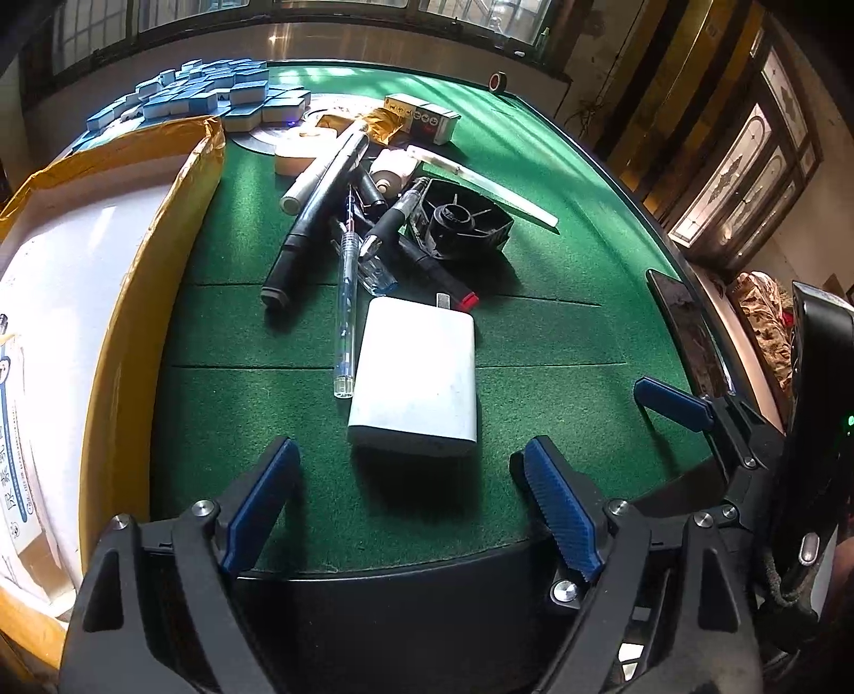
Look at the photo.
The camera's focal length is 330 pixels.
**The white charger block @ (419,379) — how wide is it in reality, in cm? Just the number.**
4.4

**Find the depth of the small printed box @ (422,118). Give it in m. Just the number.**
0.273

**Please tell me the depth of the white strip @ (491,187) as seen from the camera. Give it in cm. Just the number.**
24.5

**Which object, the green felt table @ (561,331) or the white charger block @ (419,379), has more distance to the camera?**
green felt table

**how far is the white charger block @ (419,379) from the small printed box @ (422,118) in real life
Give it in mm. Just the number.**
292

